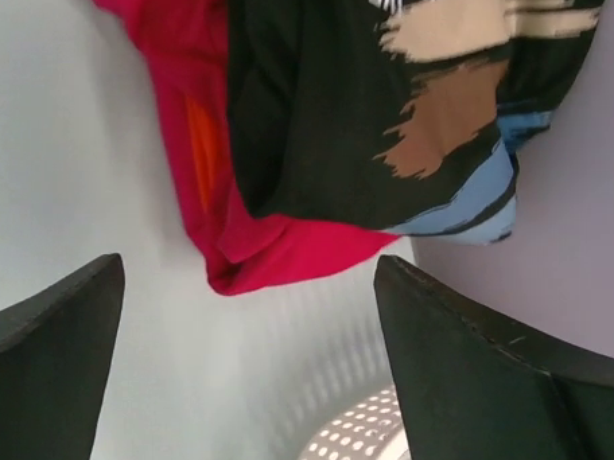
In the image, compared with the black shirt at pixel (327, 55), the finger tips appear lower.
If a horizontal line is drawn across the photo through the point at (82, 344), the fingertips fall above it.
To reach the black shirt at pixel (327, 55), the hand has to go right.
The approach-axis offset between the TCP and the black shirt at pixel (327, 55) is 10.4cm.
